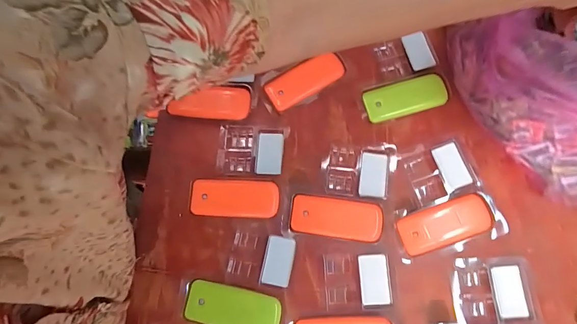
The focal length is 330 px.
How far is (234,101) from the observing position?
0.430 meters

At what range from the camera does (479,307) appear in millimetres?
367

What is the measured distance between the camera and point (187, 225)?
40.8cm

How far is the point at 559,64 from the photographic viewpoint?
291 mm

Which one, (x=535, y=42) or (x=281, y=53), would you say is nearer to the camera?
(x=281, y=53)

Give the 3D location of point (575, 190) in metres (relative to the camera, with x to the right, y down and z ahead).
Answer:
(0.327, 0.033, 0.377)

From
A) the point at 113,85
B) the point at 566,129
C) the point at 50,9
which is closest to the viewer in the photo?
the point at 50,9

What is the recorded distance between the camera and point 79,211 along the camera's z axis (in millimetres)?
197

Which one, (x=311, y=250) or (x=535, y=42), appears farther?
(x=311, y=250)

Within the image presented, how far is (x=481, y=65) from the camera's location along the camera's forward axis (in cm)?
37.2

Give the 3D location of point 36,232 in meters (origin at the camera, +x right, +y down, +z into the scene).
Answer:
(-0.145, 0.040, 0.191)

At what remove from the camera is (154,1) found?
0.601 feet

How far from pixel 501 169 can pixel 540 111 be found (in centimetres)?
9.7

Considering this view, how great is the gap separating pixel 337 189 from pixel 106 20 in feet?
0.998

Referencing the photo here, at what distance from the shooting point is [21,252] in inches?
7.85

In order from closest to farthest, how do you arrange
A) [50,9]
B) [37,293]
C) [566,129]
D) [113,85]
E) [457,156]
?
[50,9] → [113,85] → [37,293] → [566,129] → [457,156]

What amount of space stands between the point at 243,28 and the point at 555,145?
0.360 meters

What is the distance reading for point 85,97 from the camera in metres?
0.183

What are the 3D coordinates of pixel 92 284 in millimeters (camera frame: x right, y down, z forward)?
(-159, 99, 269)

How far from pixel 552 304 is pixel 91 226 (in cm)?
47.5

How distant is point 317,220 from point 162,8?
0.281 metres

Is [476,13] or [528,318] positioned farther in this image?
[528,318]
